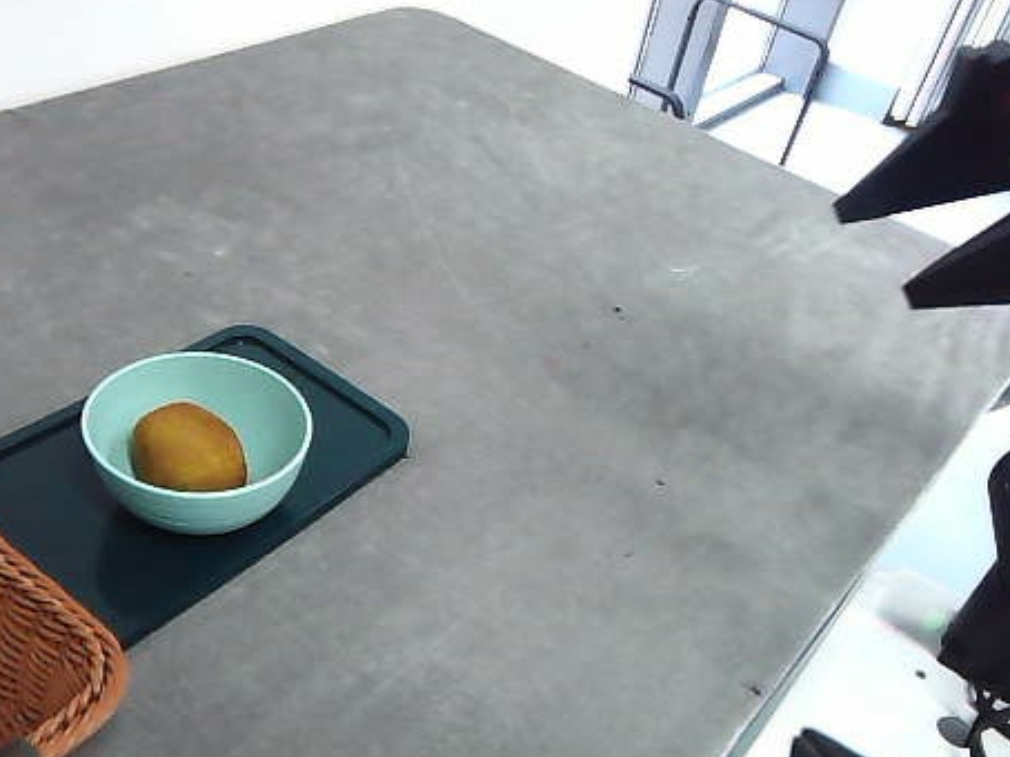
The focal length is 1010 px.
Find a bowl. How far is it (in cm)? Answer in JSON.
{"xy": [199, 510], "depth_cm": 51.9}
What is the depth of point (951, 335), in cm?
83.3
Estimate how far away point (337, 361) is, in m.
0.693
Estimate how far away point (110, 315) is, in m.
0.694
